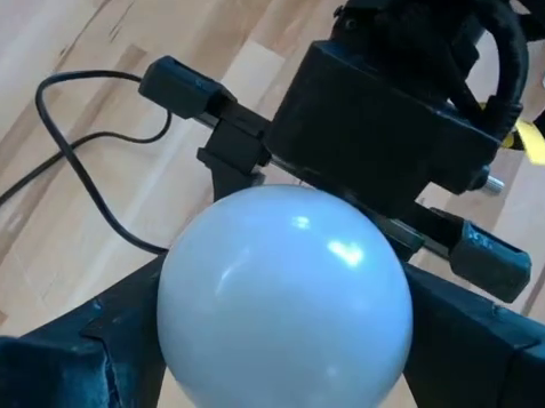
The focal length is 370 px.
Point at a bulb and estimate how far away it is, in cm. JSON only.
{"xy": [285, 297], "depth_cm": 7.1}
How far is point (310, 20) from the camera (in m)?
0.323
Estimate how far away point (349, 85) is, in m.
0.093
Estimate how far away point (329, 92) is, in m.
0.095
